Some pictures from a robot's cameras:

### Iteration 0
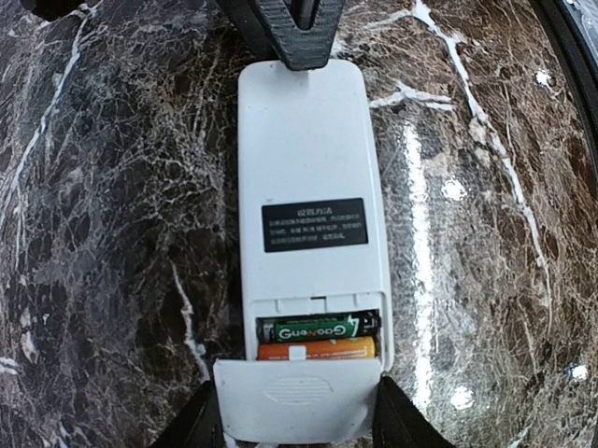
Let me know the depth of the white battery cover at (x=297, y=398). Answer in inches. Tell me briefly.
Its depth is about 3.4 in.

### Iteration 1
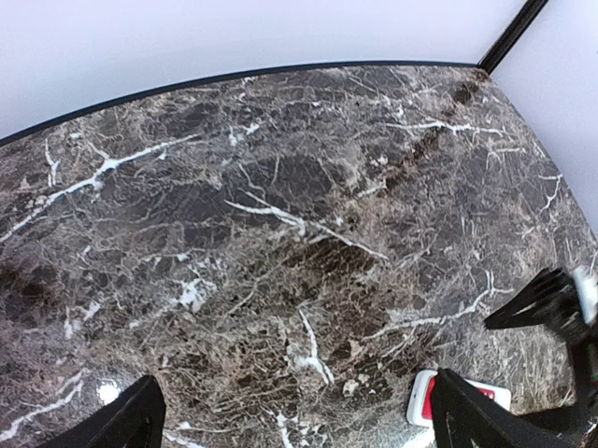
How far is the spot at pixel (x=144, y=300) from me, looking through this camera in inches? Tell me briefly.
I'd estimate 9.8 in.
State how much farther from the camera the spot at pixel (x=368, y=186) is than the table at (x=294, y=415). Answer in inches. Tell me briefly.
About 4.5 in.
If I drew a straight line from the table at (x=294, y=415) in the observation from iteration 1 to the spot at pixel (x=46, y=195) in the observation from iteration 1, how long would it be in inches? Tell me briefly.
They're about 12.6 in apart.
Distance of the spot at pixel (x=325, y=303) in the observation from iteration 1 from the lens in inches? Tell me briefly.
It's about 11.1 in away.
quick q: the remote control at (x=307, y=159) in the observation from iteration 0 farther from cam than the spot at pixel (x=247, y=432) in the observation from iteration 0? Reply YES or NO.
YES
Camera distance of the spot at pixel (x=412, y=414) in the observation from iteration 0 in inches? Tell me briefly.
I'd estimate 2.6 in.
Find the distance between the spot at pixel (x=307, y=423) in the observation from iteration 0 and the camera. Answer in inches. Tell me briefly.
3.4 in from the camera.
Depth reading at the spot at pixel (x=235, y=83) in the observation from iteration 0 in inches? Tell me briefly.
Roughly 5.7 in.
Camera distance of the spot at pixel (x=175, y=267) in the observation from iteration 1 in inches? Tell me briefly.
Looks like 10.5 in.
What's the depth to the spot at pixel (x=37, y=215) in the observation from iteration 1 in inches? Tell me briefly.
It's roughly 9.9 in from the lens.
